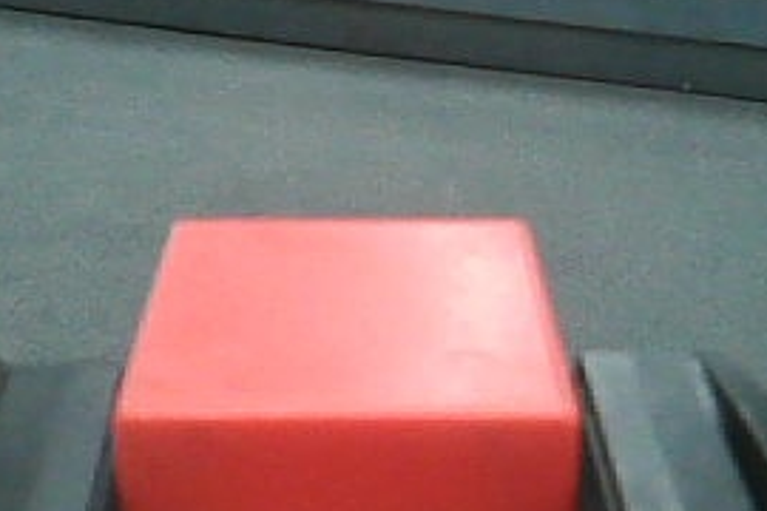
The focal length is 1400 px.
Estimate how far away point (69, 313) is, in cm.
63.9
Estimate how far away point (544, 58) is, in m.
0.985
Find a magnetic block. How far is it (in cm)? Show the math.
Location: (347, 401)
Endpoints: (119, 497), (574, 502)
Span in the image = sqrt((574 - 119)**2 + (502 - 497)**2) = 455 px
Real span ~ 3.1 cm
Depth = focal length * real span / span in the image = 1400 * 3.1 / 455 = 9.5 cm
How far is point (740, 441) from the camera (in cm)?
9.8
